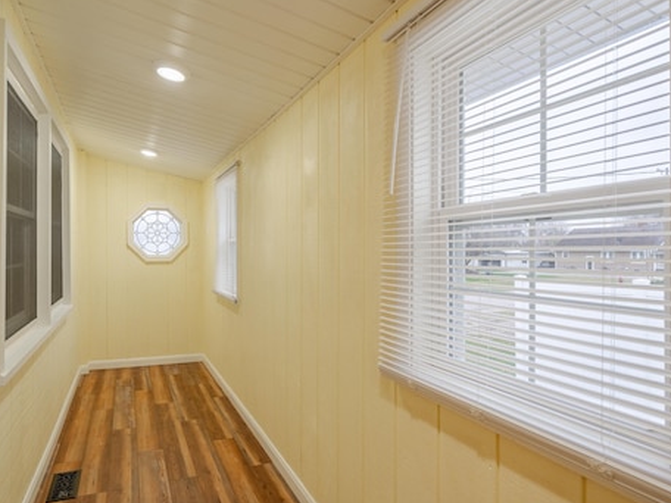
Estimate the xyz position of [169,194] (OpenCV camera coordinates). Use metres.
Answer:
(-1.98, -0.67, 4.72)

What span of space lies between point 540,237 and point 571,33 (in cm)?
44

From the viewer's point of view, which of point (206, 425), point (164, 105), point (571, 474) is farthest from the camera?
point (206, 425)

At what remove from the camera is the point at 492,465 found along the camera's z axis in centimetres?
109

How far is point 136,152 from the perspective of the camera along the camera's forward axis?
3885mm

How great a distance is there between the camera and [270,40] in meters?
1.70

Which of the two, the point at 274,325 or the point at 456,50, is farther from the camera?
the point at 274,325

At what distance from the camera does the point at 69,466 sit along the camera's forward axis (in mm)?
2379

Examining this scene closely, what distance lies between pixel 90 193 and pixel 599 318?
484 cm

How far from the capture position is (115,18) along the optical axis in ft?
5.38

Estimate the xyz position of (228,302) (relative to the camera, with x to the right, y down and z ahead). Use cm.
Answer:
(-100, 47, 372)

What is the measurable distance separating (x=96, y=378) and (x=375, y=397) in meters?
3.68

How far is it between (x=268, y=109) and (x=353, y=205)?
111 centimetres

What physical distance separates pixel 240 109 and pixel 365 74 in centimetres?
113

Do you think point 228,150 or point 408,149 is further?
point 228,150

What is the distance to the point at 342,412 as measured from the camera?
182 cm

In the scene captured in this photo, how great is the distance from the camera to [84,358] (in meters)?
4.22

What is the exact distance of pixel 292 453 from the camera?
7.58 ft

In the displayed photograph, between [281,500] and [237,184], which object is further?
[237,184]

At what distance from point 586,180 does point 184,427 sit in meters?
3.03

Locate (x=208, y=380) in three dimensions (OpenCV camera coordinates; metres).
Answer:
(-1.33, 1.33, 4.13)

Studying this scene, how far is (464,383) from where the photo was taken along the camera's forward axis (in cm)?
118

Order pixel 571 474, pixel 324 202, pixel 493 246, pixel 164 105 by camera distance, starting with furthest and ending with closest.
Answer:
pixel 164 105, pixel 324 202, pixel 493 246, pixel 571 474
